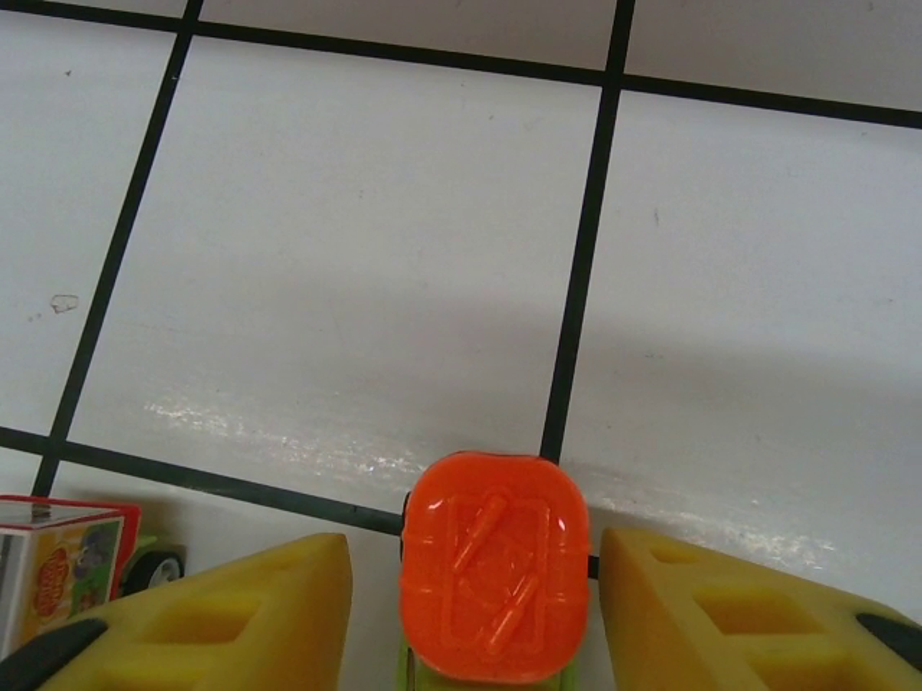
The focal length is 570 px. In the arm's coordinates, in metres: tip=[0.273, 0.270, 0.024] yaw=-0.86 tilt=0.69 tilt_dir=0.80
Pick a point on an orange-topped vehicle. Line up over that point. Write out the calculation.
Orange-topped vehicle: at (493, 565)
Where the gripper would land: (473, 561)
Gap right in the picture ≈ 0.005 m
Gap up in the picture ≈ 0.002 m
Picture right, in the arm's axes = (cos(yaw), sin(yaw)) = (cos(-0.86), sin(-0.86)) = (0.652, -0.758)
Picture up, in the arm's axes = (-sin(yaw), cos(yaw)) = (0.758, 0.652)
Move = gap right × picture right + gap up × picture up = 0.005 × (0.652, -0.758) + 0.002 × (0.758, 0.652) = (0.005, -0.002) m
New position = tip + move = (0.273, 0.270) + (0.005, -0.002) = (0.278, 0.268) m
Length of the move = √(0.005² + (-0.002)²) = 0.005 m
Lined up before the move (within 0.02 m)? 0.005 < 0.02, so yes
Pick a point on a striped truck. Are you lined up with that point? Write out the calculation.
Striped truck: at (58, 576)
Where the gripper would land: (473, 561)
Gap right in the picture ≈ -0.059 m
Gap up in the picture ≈ 0.001 m
Picture right, in the arm's axes = (cos(yaw), sin(yaw)) = (cos(-0.86), sin(-0.86)) = (0.652, -0.758)
Picture up, in the arm's axes = (-sin(yaw), cos(yaw)) = (0.758, 0.652)
Move = gap right × picture right + gap up × picture up = -0.059 × (0.652, -0.758) + 0.001 × (0.758, 0.652) = (-0.038, 0.045) m
New position = tip + move = (0.273, 0.270) + (-0.038, 0.045) = (0.235, 0.315) m
Length of the move = √((-0.038)² + 0.045²) = 0.059 m
Lined up (within 0.02 m)? 0.059 ≥ 0.02, so no
